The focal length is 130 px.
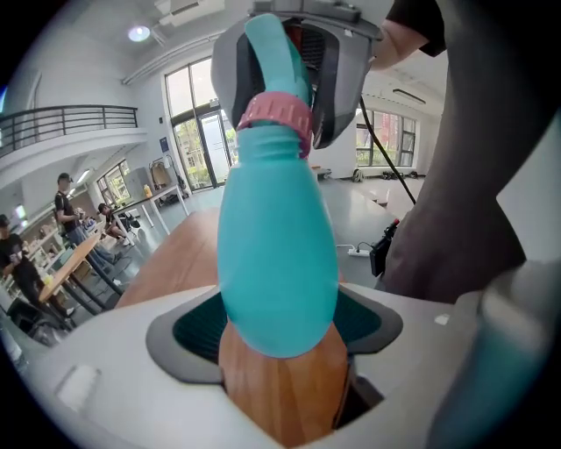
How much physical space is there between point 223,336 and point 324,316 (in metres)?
0.196

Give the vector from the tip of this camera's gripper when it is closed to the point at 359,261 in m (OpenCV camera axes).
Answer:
(0.807, 0.372, 1.094)

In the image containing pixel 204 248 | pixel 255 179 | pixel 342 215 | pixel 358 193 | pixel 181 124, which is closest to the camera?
pixel 255 179

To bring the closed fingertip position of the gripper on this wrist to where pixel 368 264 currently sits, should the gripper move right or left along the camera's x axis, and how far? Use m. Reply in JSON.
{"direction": "right", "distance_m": 0.886}

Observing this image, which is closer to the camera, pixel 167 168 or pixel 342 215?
pixel 342 215

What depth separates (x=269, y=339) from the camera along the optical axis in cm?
8.7

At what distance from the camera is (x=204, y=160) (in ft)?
12.603

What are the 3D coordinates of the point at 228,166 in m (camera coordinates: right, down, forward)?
(-1.698, -1.779, 4.020)

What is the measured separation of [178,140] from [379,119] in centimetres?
676.3

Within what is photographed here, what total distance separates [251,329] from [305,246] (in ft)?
0.277

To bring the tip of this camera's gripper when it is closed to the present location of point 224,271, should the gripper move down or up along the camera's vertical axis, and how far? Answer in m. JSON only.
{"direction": "up", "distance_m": 0.019}

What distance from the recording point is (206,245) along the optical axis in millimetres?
400

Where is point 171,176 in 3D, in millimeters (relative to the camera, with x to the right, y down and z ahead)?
(-3563, -1430, 3517)

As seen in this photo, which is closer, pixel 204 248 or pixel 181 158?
pixel 204 248

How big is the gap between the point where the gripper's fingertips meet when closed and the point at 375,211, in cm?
244.9

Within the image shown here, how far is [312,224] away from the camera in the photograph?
7.3 cm

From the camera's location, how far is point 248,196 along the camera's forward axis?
0.069 meters

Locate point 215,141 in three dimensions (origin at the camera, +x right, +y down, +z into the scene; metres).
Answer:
(-2.050, -2.491, 3.590)

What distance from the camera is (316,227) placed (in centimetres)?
7.4

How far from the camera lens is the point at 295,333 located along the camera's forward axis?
8.4cm

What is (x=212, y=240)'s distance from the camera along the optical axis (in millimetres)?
419

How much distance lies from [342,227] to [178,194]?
2910mm

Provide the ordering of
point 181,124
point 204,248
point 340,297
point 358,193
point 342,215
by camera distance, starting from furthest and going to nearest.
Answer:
point 181,124 > point 358,193 > point 342,215 > point 204,248 > point 340,297

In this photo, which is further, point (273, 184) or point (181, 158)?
point (181, 158)

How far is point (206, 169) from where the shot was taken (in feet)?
13.121

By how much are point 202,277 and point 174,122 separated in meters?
5.361

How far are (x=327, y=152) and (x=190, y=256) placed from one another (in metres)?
4.226
